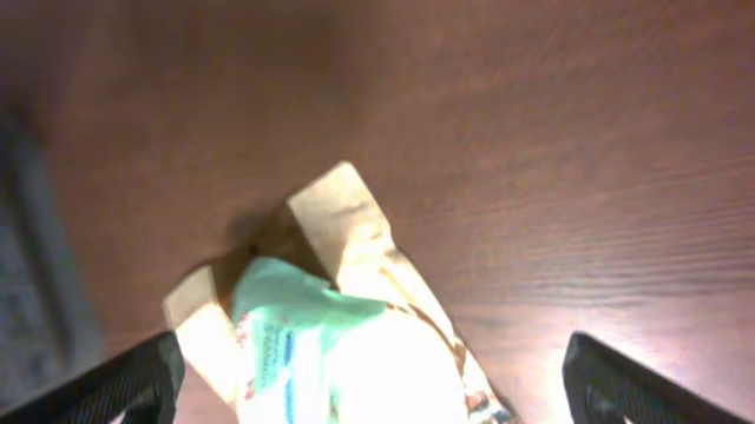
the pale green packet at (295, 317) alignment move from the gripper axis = 0.035 metres to the left, 0.044 metres down
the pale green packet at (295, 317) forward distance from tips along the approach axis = 0.064 metres
